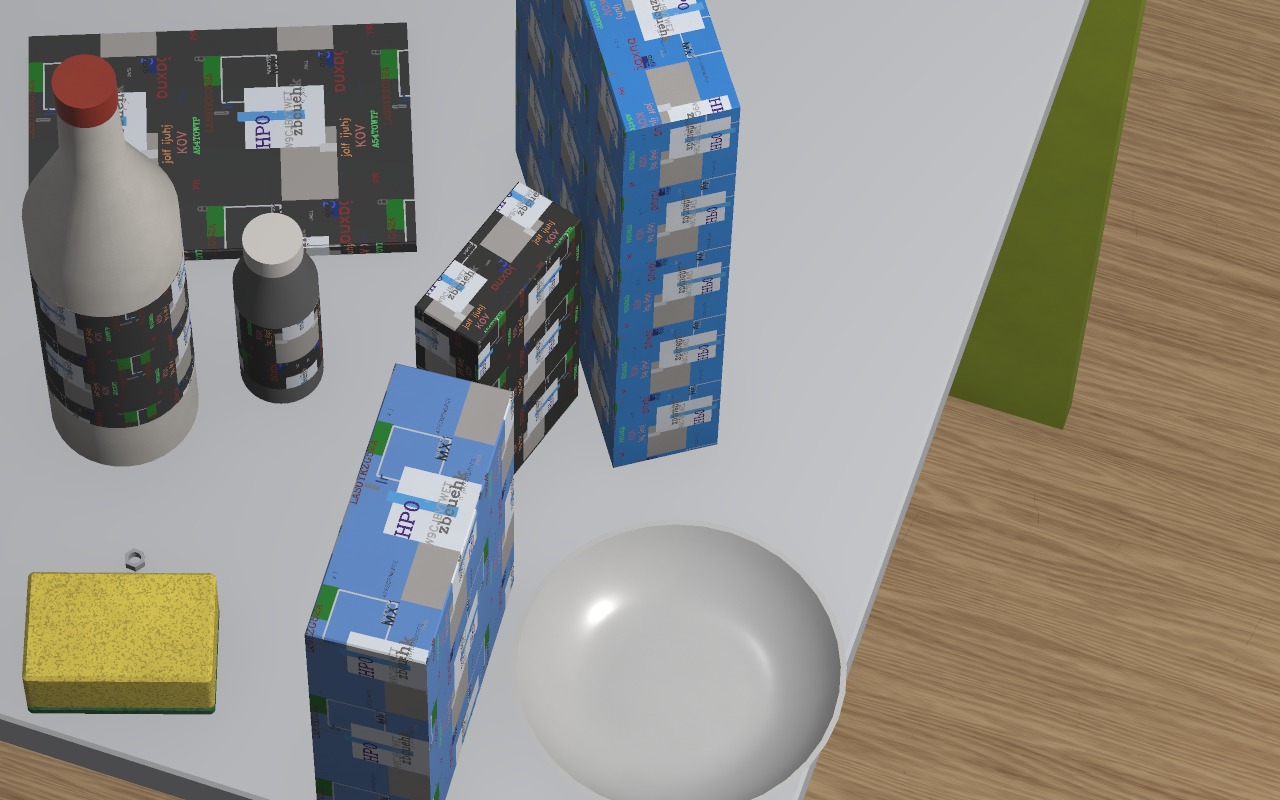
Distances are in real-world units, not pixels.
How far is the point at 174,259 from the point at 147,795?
0.913m

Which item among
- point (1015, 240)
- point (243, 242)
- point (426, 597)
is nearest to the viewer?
point (426, 597)

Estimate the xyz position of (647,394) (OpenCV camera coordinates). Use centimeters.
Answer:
(0.4, -0.3, 265.6)

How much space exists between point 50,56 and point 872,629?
34.94 inches

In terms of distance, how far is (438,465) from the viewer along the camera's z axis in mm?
2490

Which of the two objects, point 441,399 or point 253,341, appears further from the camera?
point 253,341

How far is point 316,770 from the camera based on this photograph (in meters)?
2.570

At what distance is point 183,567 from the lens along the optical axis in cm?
268.0

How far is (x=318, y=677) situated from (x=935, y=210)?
49.6 cm

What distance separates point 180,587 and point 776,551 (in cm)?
29.8

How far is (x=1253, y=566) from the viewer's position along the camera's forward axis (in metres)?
3.527

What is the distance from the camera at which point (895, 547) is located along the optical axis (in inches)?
138.90

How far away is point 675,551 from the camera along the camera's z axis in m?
2.670

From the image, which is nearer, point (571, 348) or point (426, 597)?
point (426, 597)

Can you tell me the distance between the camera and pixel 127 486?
2.703m

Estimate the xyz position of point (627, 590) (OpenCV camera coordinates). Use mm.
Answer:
(-6, 96, 2668)

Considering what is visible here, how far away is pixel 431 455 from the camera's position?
8.179 ft
